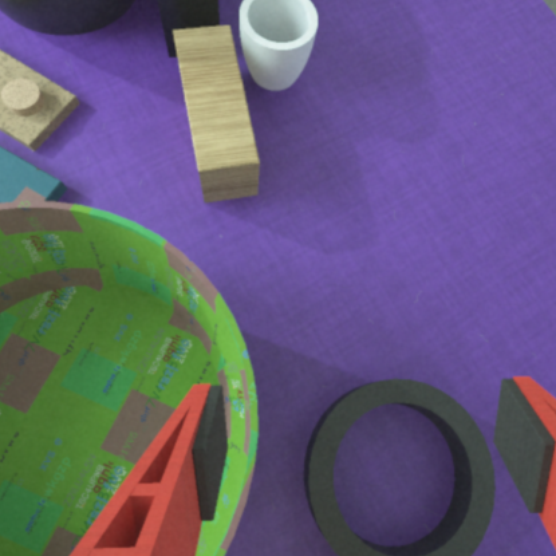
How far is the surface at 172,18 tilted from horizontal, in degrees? 90
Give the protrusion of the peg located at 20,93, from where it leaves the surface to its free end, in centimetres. 0.8
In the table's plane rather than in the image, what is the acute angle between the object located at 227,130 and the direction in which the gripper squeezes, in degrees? 79
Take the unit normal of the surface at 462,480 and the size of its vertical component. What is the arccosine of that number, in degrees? 90
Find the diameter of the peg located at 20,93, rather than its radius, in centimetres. 2.2
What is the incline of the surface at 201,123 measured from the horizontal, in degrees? 0
